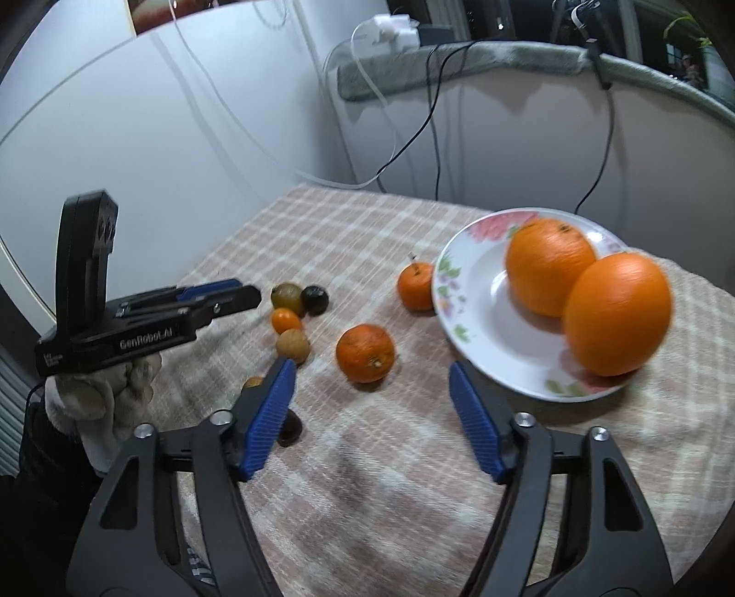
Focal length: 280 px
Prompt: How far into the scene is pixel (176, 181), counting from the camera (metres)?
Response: 0.322m

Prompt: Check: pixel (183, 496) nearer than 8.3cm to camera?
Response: no

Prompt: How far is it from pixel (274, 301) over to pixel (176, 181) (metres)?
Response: 0.274m

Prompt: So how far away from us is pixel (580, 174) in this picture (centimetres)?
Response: 29.9cm

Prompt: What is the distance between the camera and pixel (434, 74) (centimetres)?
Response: 32.4cm

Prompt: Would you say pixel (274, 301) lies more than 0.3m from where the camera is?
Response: no

